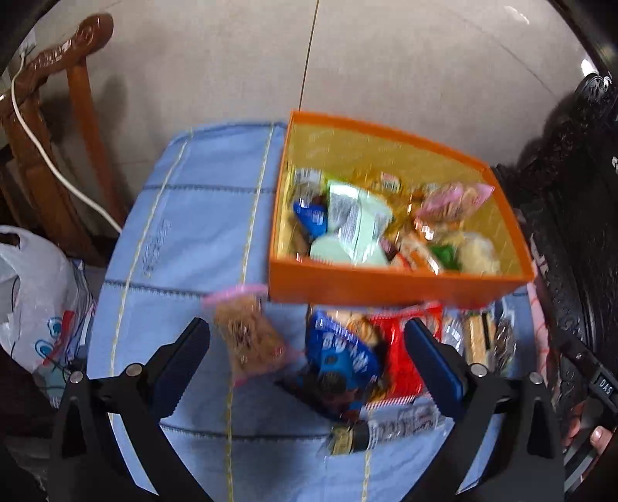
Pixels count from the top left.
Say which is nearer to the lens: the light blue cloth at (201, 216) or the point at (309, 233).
The point at (309, 233) is nearer.

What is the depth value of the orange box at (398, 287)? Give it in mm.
204 millimeters.

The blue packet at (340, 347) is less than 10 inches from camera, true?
yes

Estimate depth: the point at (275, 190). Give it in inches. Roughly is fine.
Roughly 14 inches.

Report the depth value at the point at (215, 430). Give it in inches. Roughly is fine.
It's roughly 7 inches from the lens.

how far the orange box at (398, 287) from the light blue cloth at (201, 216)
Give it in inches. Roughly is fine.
The distance is about 10 inches.

